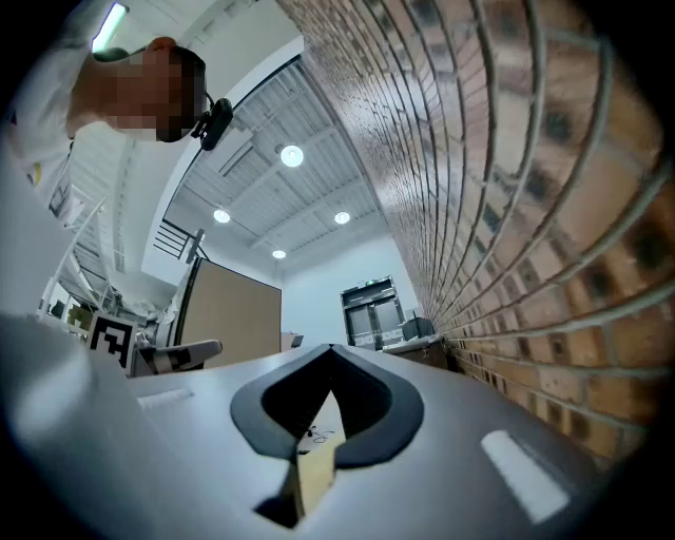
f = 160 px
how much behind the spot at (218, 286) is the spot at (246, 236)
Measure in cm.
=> 473cm
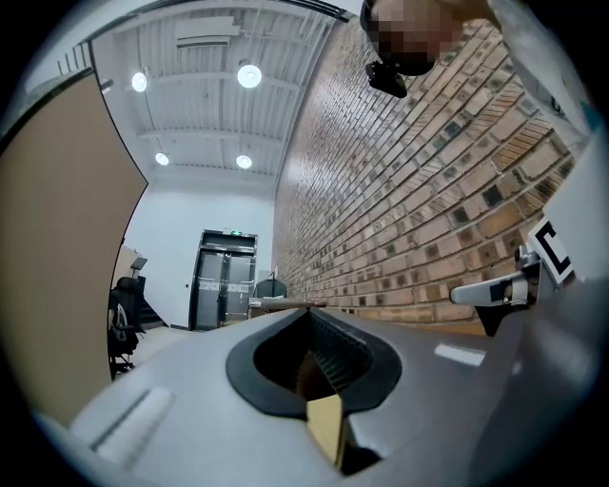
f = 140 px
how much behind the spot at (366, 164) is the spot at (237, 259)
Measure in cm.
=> 352cm
